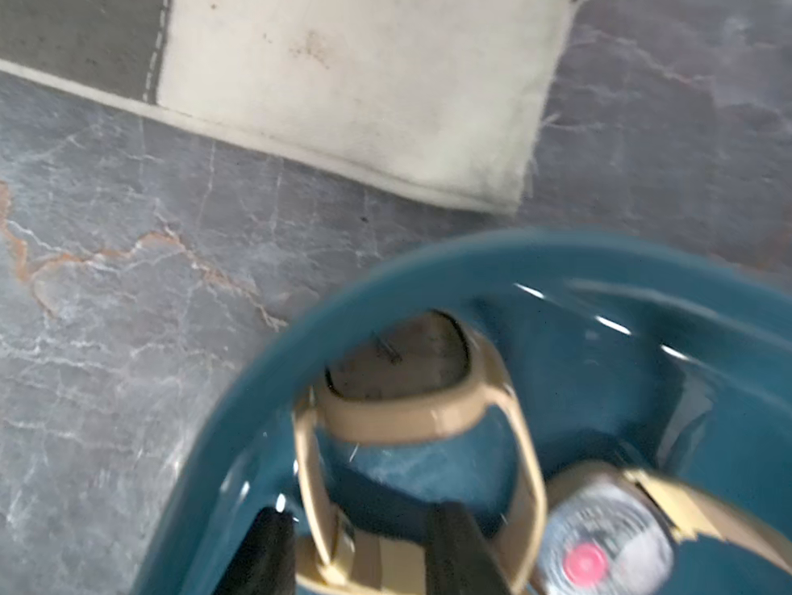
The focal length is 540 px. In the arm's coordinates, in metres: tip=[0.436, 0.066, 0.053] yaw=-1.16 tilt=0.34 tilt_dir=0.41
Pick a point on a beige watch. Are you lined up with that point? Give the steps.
Beige watch: at (356, 566)
Where the gripper would land: (352, 436)
Offset right in the picture: about 0.000 m
Offset up in the picture: about -0.024 m
Picture right, in the arm's axes = (cos(yaw), sin(yaw)) = (cos(-1.16), sin(-1.16)) = (0.399, -0.917)
Picture up, in the arm's axes = (-sin(yaw), cos(yaw)) = (0.917, 0.399)
Move = offset right * picture right + offset up * picture up = 0.000 * (0.399, -0.917) + (-0.024) * (0.917, 0.399) = (-0.022, -0.010) m
Goal = tip + move = (0.436, 0.066) + (-0.022, -0.010) = (0.414, 0.056) m
Length of the move = sqrt((-0.022)^2 + (-0.010)^2) = 0.024 m
Lined up (within 0.02 m)? 0.024 >= 0.02, so no
